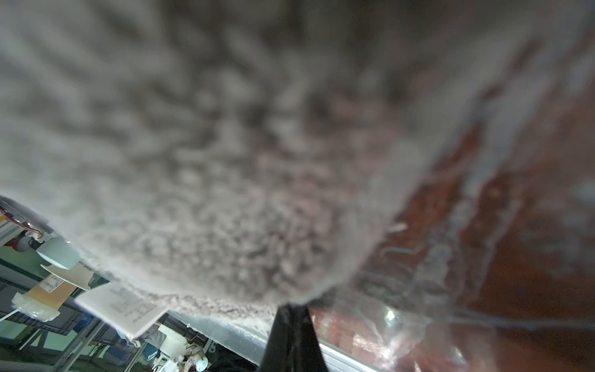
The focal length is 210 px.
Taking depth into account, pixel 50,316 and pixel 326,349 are 87.2 centimetres apart.
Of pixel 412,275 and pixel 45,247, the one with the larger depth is pixel 45,247.
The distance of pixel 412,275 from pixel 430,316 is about 2.1 centimetres.
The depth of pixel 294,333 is 7.2 centimetres.
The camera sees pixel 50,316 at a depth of 59.0 centimetres.
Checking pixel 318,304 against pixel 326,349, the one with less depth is pixel 318,304.
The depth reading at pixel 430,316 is 6.1 centimetres.
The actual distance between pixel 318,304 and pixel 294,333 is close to 2.0 centimetres.
